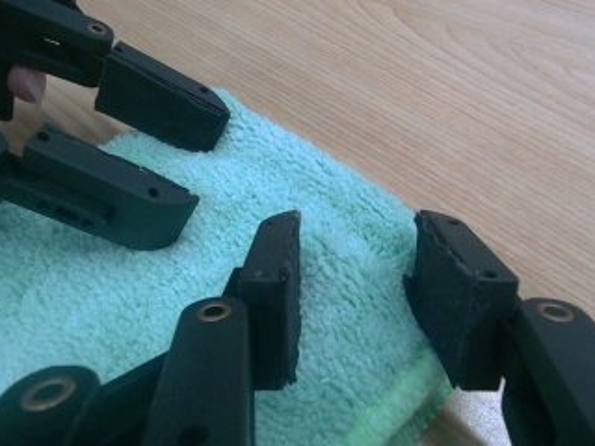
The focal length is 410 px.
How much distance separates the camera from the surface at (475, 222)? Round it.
The depth is 0.12 meters.
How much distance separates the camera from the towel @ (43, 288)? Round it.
The depth is 0.10 meters.
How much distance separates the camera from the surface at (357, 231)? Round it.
The depth is 0.10 meters.
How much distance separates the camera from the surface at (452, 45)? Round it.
The depth is 0.17 meters.
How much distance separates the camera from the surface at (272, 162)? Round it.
The depth is 0.12 meters.
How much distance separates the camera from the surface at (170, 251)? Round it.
The depth is 0.11 meters.
